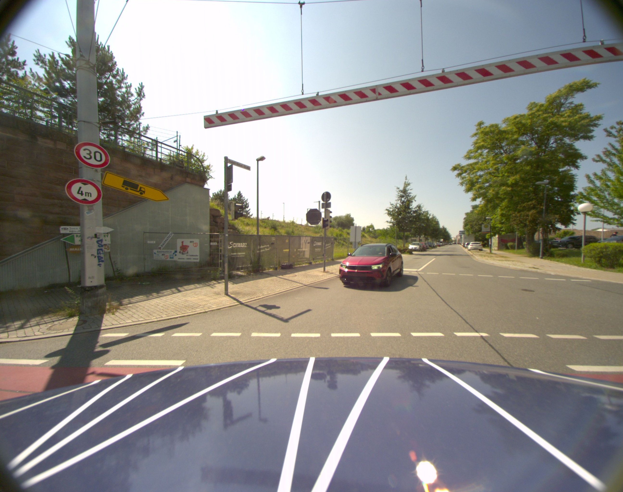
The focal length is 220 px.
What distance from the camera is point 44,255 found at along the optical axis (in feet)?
24.8

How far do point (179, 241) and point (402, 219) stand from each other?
2539 cm

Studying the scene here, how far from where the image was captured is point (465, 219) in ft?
194

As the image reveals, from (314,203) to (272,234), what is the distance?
1705 cm

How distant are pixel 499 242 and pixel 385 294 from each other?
40.9 meters

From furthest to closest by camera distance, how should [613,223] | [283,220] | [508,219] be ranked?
[283,220] > [508,219] > [613,223]

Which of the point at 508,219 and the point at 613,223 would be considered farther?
the point at 508,219

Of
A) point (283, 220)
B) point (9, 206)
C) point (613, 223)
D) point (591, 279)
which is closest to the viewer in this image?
point (9, 206)

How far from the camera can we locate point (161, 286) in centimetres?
855

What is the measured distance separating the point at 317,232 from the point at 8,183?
11.0 meters

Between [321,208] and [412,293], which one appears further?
[321,208]

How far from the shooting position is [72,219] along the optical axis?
327 inches

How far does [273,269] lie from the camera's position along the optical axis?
40.7 feet

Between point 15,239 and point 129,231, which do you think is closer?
point 15,239

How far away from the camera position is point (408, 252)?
29.2 meters

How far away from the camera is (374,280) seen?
26.1ft

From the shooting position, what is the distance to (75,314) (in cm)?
542

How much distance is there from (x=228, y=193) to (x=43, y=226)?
6867 millimetres

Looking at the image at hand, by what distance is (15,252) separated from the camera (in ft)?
23.5

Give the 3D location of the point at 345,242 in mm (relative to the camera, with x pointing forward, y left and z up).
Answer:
(42493, -6347, 1194)

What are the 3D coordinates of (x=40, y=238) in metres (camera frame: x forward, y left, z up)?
(7.64, 9.51, 0.34)

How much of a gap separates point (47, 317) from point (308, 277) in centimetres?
837

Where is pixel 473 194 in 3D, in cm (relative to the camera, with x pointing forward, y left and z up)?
(2217, -1631, 542)
